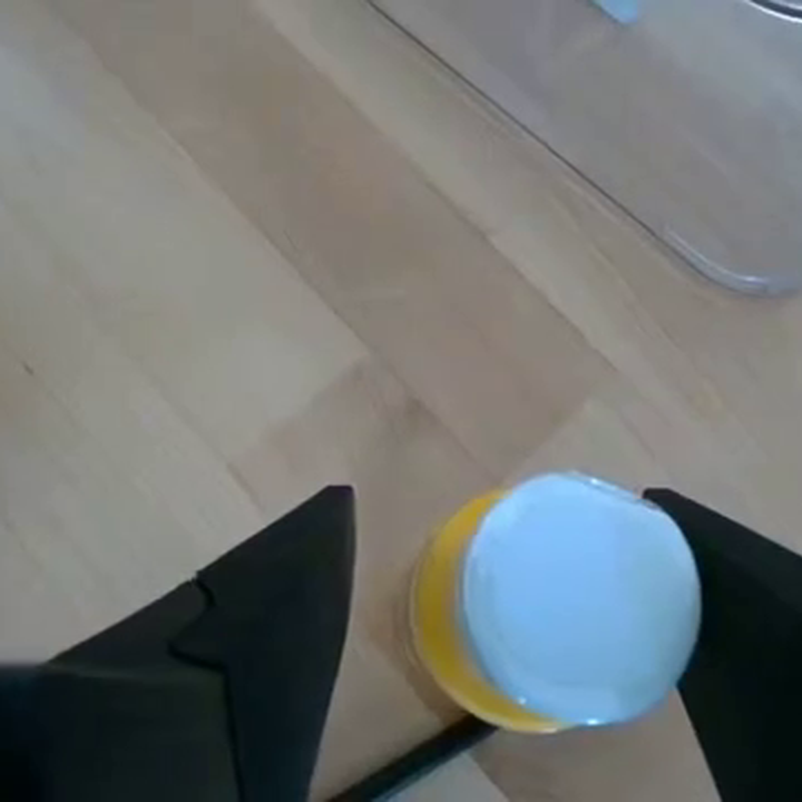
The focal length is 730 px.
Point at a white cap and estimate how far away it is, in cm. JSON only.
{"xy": [578, 575], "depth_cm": 7.8}
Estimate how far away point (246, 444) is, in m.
0.179
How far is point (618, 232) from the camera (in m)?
0.210
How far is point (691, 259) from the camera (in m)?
0.210
